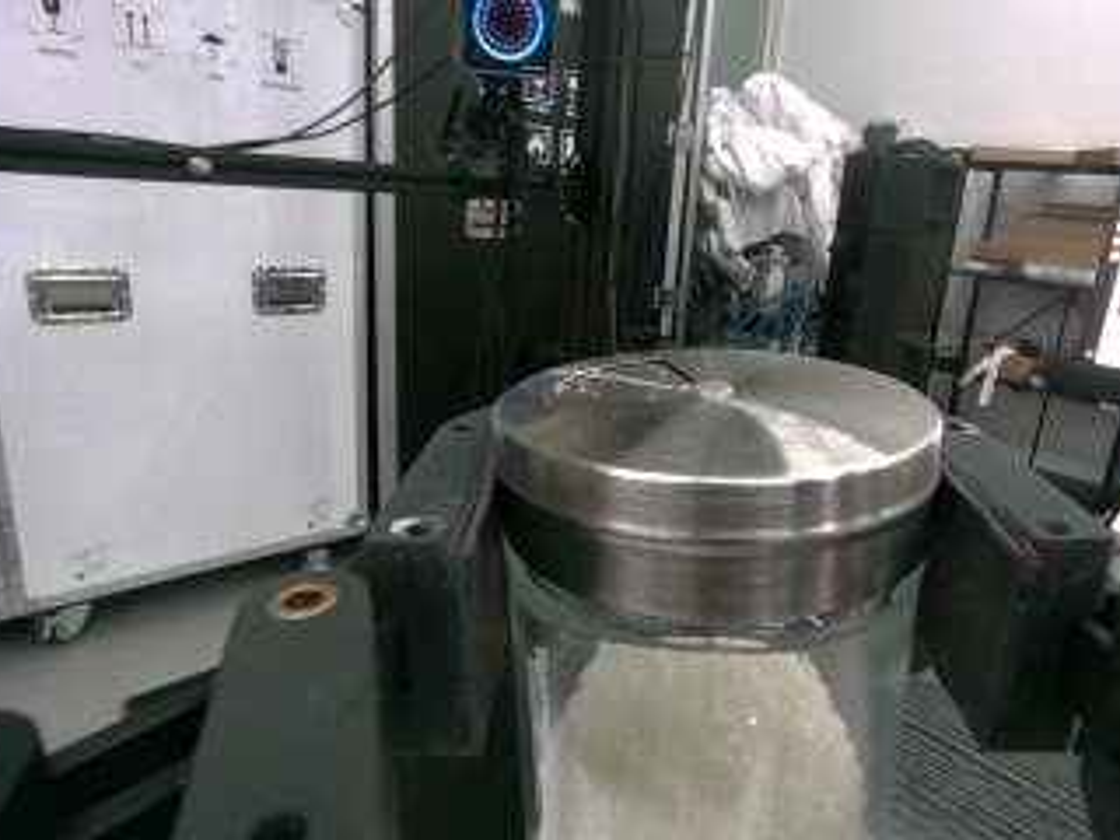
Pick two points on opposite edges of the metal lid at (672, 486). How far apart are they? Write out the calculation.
Actual span ≈ 4.6 cm
Endpoints: (502, 486), (936, 486)
Apparent span = 936 - 502 = 434 px
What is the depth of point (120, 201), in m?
1.447
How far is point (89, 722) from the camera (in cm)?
140.1
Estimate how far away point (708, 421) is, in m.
0.083
